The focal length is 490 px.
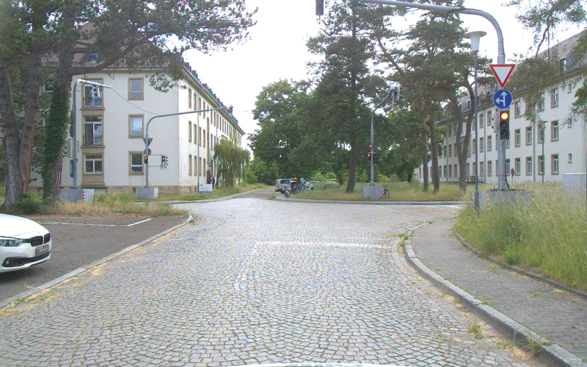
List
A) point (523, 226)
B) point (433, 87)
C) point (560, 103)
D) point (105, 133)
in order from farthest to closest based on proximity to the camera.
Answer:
point (560, 103)
point (105, 133)
point (433, 87)
point (523, 226)

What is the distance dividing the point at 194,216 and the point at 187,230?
5.90 meters

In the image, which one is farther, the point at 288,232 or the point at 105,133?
the point at 105,133

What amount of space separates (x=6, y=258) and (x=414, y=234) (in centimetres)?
986

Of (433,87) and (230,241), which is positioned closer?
(230,241)

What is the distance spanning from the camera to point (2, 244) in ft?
24.9

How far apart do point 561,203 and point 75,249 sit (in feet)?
33.7

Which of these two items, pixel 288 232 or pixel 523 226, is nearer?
pixel 523 226

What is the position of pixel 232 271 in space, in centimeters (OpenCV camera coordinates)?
(-113, 148, 846)

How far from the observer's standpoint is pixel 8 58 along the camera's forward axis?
48.4 feet

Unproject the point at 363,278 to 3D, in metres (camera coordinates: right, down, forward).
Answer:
(1.08, 1.53, 8.14)

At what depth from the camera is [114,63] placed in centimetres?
2063

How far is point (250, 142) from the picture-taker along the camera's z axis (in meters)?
56.4

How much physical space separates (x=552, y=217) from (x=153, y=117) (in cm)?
4470

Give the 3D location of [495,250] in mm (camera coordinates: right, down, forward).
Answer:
(3689, 1252, 9233)

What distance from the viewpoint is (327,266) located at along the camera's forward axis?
907cm

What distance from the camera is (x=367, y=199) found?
36.9 metres

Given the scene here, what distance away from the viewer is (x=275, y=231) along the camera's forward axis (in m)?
15.1

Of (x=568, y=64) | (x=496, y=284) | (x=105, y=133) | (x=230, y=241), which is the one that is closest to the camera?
(x=496, y=284)

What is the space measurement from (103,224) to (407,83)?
2584 centimetres

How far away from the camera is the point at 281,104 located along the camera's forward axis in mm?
56721

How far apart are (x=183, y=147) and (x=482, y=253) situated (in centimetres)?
4348

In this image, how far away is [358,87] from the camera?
41760 millimetres
